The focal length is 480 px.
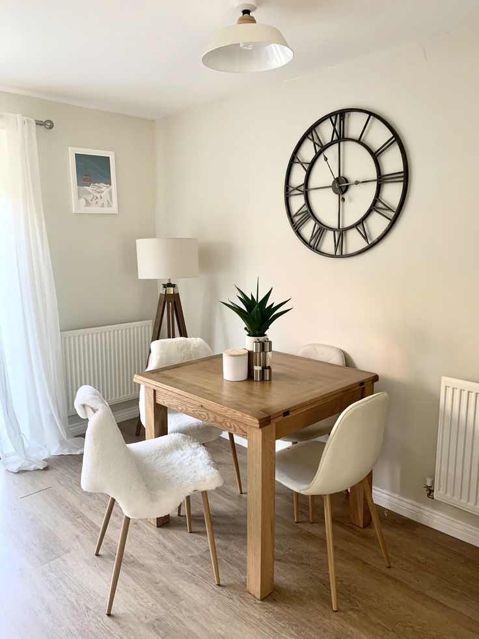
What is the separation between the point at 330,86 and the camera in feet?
8.96

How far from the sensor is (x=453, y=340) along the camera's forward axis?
7.79ft

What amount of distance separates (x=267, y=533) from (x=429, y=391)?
1128mm

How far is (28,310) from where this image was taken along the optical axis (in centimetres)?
321

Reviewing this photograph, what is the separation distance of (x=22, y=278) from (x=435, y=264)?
253 centimetres

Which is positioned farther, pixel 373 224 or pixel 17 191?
pixel 17 191

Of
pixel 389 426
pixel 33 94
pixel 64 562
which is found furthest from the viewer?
pixel 33 94

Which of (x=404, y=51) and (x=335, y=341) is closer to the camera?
(x=404, y=51)

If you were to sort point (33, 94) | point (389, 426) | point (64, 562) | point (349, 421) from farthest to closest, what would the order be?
point (33, 94) > point (389, 426) > point (64, 562) > point (349, 421)

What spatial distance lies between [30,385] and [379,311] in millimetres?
2316

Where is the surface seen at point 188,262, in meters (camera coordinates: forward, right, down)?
(3.35, -0.36, -0.40)

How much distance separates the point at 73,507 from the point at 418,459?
75.4 inches

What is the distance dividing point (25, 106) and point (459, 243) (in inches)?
112

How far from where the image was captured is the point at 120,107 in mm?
3570

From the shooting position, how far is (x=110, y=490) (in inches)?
72.1

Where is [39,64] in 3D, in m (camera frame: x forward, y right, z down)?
(2.70, -1.12, -1.42)

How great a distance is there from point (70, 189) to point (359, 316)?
88.3 inches

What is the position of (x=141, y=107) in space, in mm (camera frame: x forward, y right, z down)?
(3580, -727, -1570)

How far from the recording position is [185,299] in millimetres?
3924

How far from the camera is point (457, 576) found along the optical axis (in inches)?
84.8

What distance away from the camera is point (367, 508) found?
2535mm

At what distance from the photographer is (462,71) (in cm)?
221

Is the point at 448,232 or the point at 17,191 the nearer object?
the point at 448,232
